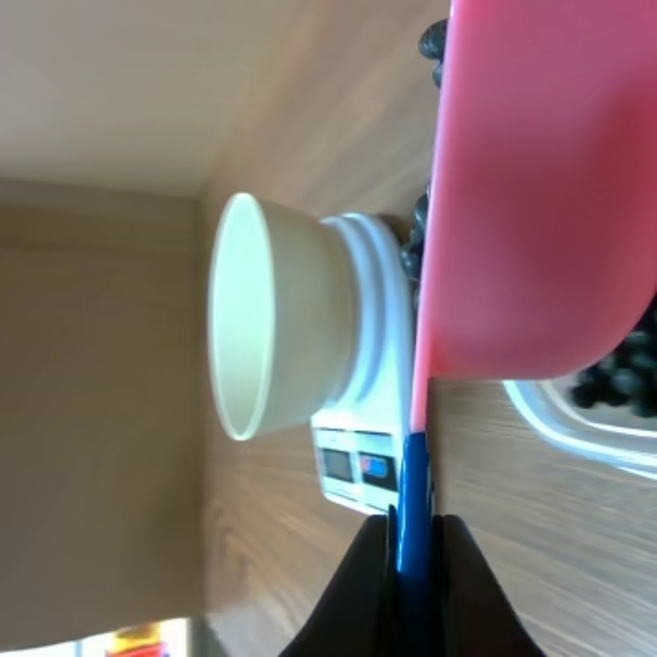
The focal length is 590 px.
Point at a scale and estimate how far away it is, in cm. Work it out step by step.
Position in the image: (360, 420)
Edges: (354, 507), (372, 217)
Span in the image = √((372 − 354)² + (507 − 217)²) = 291 px
Actual span ≈ 21.5 cm
Depth = focal length × actual span ÷ span in the image = 590 × 21.5 ÷ 291 = 43.6 cm
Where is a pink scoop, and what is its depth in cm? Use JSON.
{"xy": [572, 97], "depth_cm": 8.4}
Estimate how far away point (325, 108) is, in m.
0.54
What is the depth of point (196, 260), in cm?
112.7
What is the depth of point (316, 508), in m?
0.56
